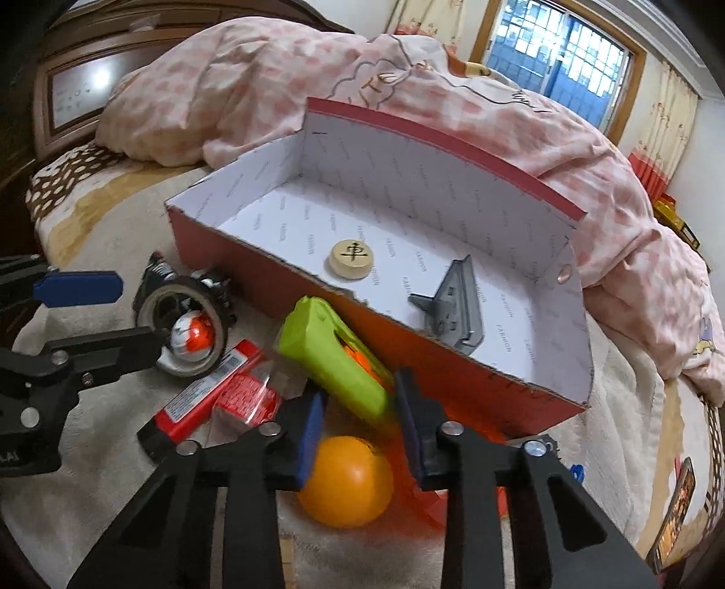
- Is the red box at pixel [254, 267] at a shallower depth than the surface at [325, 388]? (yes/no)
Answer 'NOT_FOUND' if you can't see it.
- no
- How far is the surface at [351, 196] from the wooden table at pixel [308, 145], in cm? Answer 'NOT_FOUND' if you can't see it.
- NOT_FOUND
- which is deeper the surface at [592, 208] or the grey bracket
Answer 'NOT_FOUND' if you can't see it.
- the surface at [592, 208]
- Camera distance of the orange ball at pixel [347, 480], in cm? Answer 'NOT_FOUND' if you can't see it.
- roughly 8.2 cm
